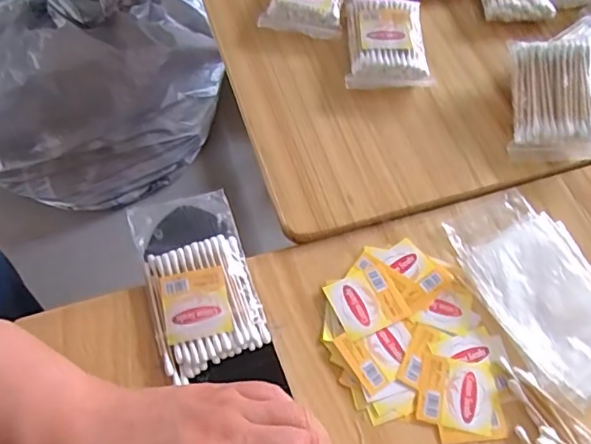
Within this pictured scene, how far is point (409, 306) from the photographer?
1.105ft

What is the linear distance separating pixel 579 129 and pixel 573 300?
0.12 metres

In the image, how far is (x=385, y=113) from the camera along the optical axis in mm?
399

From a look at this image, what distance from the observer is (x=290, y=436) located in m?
0.25

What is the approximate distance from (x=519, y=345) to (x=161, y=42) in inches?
28.20

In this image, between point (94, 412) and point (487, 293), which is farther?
point (487, 293)

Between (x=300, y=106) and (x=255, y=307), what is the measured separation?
0.15m

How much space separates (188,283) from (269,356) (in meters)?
0.07

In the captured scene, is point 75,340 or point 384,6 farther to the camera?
point 384,6

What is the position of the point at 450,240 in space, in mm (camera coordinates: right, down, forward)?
(103, 12, 361)

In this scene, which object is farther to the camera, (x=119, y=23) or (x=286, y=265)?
(x=119, y=23)

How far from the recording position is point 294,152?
38.1cm

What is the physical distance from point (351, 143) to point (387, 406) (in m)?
0.18

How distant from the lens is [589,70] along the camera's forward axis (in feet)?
1.28

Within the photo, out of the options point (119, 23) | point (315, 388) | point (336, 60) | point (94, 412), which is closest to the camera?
point (94, 412)

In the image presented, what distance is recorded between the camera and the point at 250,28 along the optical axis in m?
0.43

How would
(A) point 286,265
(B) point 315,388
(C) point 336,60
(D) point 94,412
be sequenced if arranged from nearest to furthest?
(D) point 94,412 < (B) point 315,388 < (A) point 286,265 < (C) point 336,60

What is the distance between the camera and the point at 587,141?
1.239 ft

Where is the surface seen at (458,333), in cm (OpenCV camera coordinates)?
(9.9, 6.8, 33.1)

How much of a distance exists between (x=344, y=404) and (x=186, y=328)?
10.1cm

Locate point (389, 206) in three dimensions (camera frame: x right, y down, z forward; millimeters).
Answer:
(63, -11, 366)

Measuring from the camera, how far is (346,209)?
361 millimetres

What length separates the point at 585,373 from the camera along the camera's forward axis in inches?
12.29
